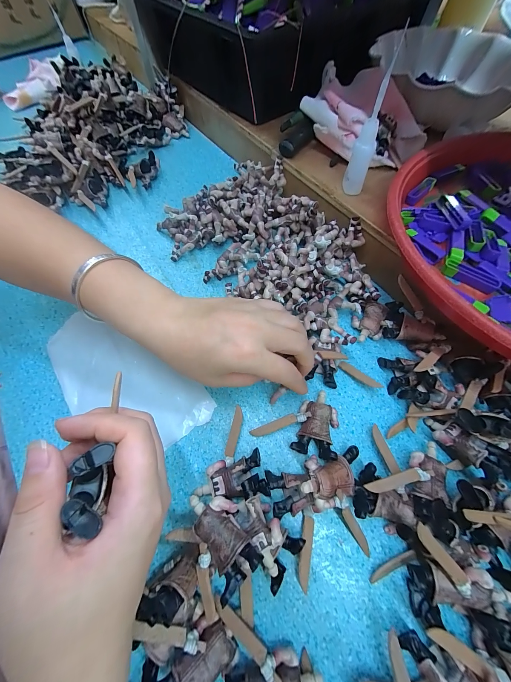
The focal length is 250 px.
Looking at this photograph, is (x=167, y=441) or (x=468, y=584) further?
(x=167, y=441)

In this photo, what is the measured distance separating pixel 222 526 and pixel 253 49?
1.586 ft

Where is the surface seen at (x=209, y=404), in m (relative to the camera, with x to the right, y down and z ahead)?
(-0.047, 0.064, 0.252)

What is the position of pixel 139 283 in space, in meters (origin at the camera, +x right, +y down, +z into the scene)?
(-0.095, -0.046, 0.203)

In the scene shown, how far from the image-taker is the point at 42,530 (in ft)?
0.354

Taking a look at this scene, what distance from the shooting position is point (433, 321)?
0.871 ft

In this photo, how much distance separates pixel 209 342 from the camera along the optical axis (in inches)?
7.27

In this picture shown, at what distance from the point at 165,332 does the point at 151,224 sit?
0.855 feet

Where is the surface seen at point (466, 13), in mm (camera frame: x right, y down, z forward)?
(343, -532, 406)

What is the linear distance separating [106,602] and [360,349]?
267 millimetres

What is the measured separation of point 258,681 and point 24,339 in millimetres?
370

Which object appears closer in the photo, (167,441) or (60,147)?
(167,441)

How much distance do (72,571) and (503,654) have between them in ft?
0.804

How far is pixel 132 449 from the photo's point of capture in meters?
0.130

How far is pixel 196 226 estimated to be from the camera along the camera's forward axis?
1.089ft

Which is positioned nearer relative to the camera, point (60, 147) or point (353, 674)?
point (353, 674)

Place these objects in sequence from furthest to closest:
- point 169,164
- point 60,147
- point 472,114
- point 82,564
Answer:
point 169,164
point 60,147
point 472,114
point 82,564

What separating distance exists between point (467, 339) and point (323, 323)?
14.9 centimetres

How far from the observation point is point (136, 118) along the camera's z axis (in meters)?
0.449

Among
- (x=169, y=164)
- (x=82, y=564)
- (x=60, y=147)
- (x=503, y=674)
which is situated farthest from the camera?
(x=169, y=164)

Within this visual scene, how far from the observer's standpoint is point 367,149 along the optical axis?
0.858ft

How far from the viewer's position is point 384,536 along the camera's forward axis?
7.89 inches

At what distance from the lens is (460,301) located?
0.186 m
